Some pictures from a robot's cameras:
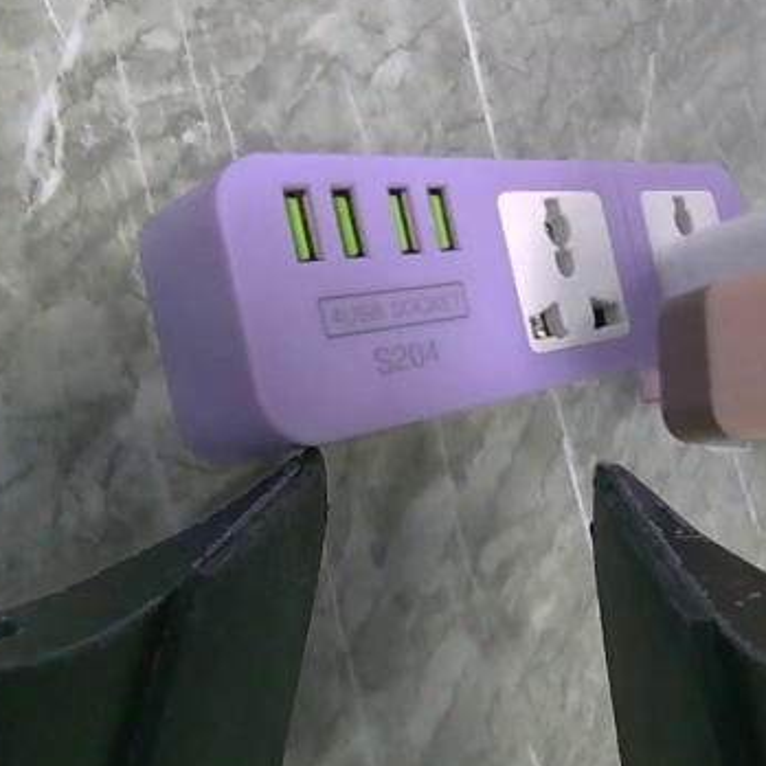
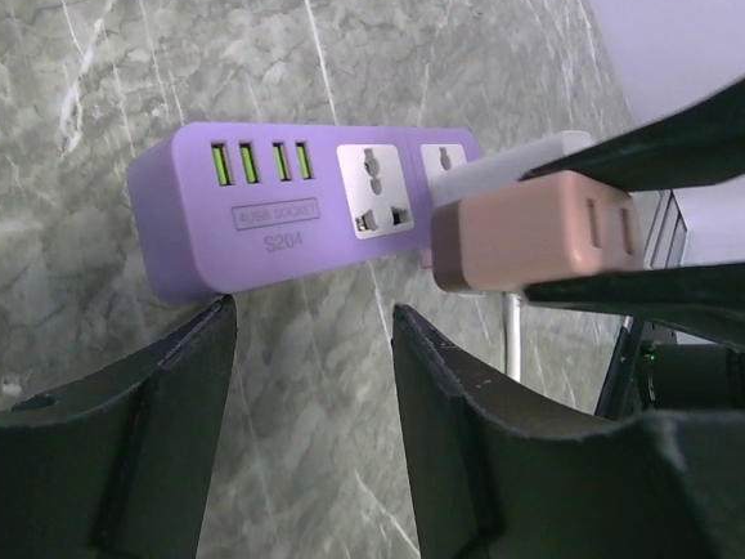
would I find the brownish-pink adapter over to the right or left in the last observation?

right

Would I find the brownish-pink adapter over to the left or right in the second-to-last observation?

right

